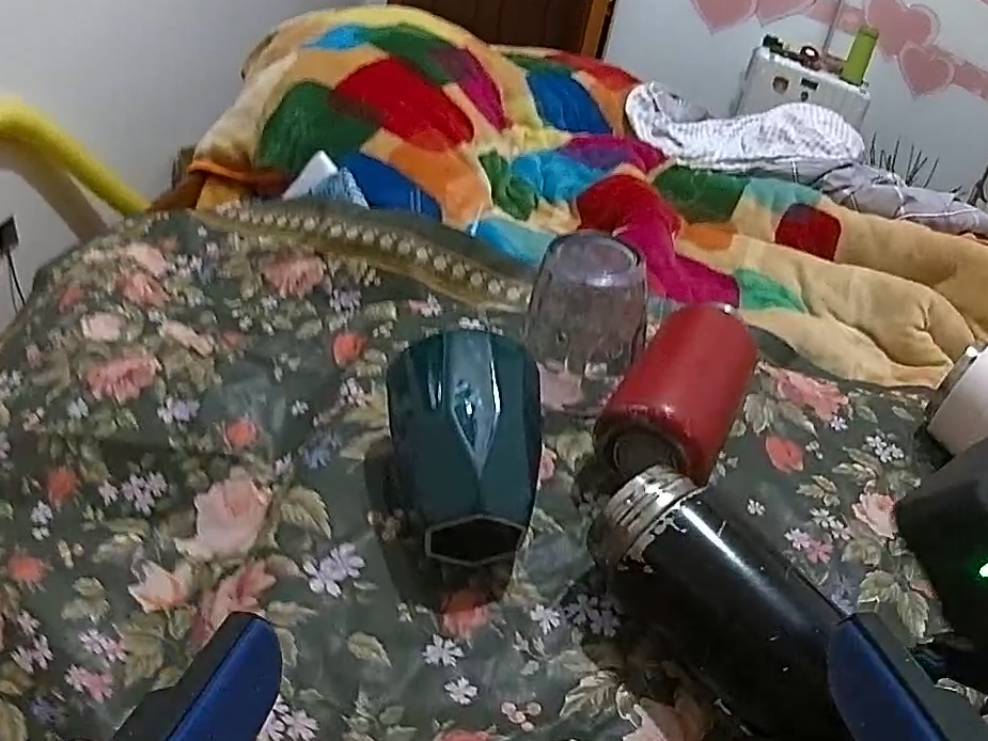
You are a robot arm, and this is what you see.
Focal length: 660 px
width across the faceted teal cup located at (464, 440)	6.6 cm
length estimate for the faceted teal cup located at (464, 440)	10.7 cm
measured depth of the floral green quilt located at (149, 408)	34.8 cm
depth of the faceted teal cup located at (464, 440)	26.5 cm
